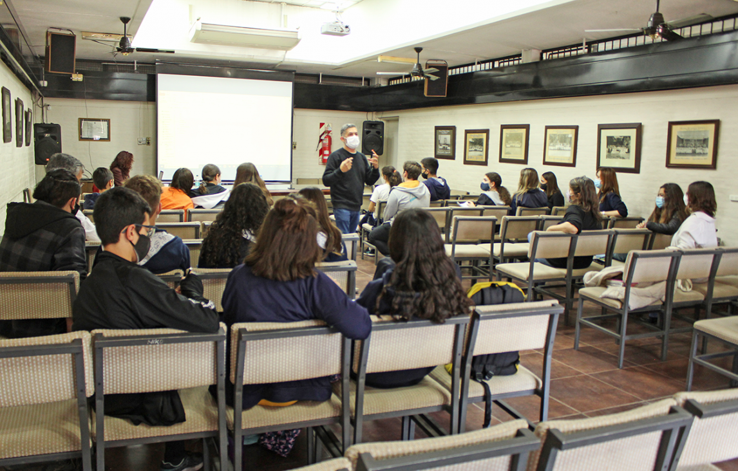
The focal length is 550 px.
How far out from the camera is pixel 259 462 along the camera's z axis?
245 centimetres

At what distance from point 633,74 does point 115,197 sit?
6445mm

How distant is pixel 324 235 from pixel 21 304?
1491 millimetres

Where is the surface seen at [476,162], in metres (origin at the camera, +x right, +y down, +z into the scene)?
(1.96, -1.33, 10.04)

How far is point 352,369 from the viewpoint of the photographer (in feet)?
7.06

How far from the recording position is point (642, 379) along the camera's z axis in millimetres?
3551

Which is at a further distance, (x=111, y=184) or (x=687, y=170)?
(x=687, y=170)

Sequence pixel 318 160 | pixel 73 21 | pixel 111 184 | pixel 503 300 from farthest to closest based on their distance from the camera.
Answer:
pixel 318 160 → pixel 73 21 → pixel 111 184 → pixel 503 300

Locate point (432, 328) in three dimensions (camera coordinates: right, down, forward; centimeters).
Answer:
(24, 35, 206)

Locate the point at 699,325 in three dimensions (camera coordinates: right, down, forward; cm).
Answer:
(185, 51, 309)

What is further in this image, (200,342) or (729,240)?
(729,240)

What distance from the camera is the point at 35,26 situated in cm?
729

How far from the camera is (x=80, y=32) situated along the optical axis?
7.79 metres

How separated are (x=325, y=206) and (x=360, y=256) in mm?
3851

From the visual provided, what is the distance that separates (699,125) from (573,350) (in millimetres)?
3711

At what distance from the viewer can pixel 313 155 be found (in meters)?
12.8

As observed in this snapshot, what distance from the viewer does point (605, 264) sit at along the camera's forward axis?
4812mm

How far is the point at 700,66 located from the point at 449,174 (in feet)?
17.8

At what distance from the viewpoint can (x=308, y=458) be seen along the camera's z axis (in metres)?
2.37

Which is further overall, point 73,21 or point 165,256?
point 73,21

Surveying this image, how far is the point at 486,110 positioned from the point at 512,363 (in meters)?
7.89

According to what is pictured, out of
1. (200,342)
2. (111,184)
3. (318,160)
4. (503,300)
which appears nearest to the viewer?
(200,342)

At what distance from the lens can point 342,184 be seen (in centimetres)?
578
